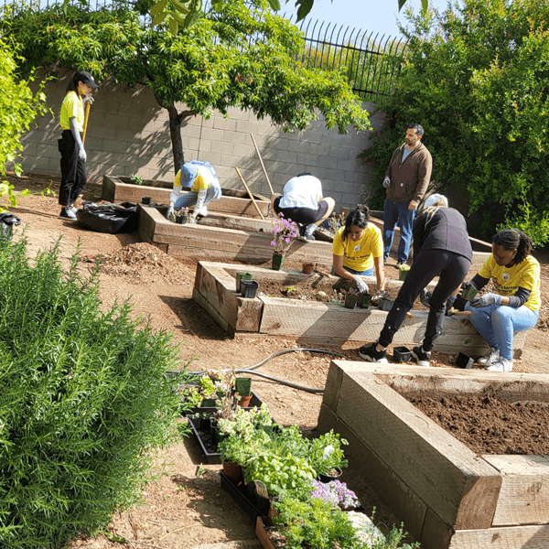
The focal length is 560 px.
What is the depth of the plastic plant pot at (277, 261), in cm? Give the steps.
Edges: (277, 253), (277, 270)
Real size ≈ 17.6 cm
Size in pixels = 270 − 253 = 17 px
Distance from the camera = focal length × real size ÷ size in pixels = 560 × 17.6 ÷ 17 = 579.8 cm
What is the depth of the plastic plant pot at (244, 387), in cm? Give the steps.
Edges: (243, 377), (243, 396)
Real size ≈ 10.9 cm
Size in pixels = 396 − 377 = 19 px
Distance from the camera = focal length × real size ÷ size in pixels = 560 × 10.9 ÷ 19 = 321.3 cm
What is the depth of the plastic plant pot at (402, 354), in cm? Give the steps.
Edges: (392, 354), (410, 354)
Real size ≈ 15.5 cm
Size in pixels = 410 − 392 = 18 px
Distance from the camera = focal length × real size ÷ size in pixels = 560 × 15.5 ÷ 18 = 482.2 cm
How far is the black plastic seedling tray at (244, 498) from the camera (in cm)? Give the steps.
Edges: (220, 479), (267, 518)
Real size ≈ 27.9 cm
Size in pixels = √((267 − 220)² + (518 − 479)²) = 61 px
Distance from the camera = focal length × real size ÷ size in pixels = 560 × 27.9 ÷ 61 = 256.1 cm
